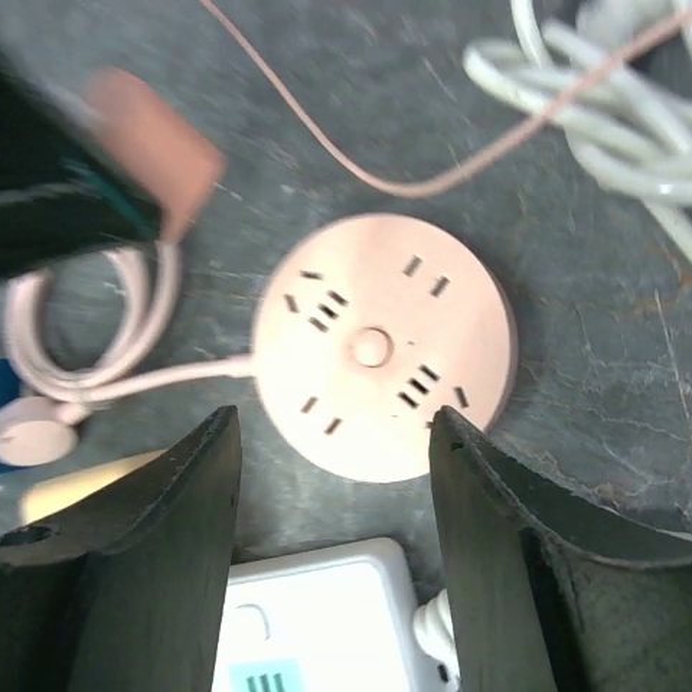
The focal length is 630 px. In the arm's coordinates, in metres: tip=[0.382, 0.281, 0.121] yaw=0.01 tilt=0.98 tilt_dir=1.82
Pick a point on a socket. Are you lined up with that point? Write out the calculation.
Socket: pixel (384, 342)
Where the gripper would land if lowered straight down: (413, 404)
Error right in the picture ≈ -0.011 m
Error up in the picture ≈ 0.022 m
Picture right, in the arm's axes = (cos(yaw), sin(yaw)) = (cos(0.01), sin(0.01)) = (1.000, 0.010)
Picture up, in the arm's axes = (-sin(yaw), cos(yaw)) = (-0.010, 1.000)
Move = error right × picture right + error up × picture up = -0.011 × (1.000, 0.010) + 0.022 × (-0.010, 1.000) = (-0.011, 0.022) m
Goal = tip + move = (0.382, 0.281) + (-0.011, 0.022) = (0.371, 0.303) m
Distance to move = √((-0.011)² + 0.022²) = 0.025 m
Lined up (within 0.02 m)? 0.025 ≥ 0.02, so no
